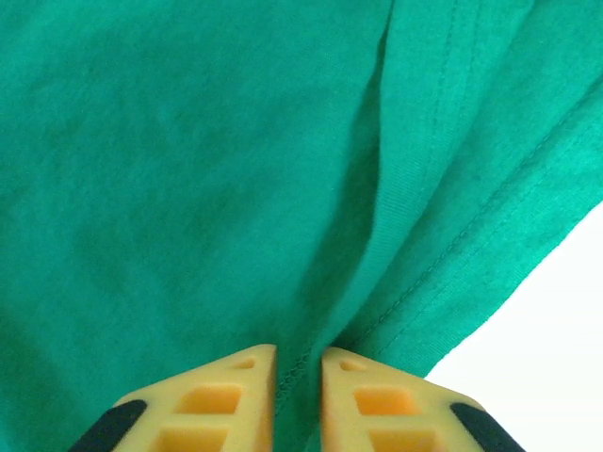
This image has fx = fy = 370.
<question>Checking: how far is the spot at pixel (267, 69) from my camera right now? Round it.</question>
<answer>9 centimeters</answer>
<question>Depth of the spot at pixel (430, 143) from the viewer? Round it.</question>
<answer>9 centimeters</answer>
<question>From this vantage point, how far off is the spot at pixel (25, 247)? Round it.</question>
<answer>10 centimeters</answer>
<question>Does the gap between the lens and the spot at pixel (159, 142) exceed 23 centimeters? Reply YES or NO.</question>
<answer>NO</answer>
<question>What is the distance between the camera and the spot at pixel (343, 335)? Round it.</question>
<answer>9 centimeters</answer>
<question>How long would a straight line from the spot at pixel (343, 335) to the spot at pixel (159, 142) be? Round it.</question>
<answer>7 centimeters</answer>
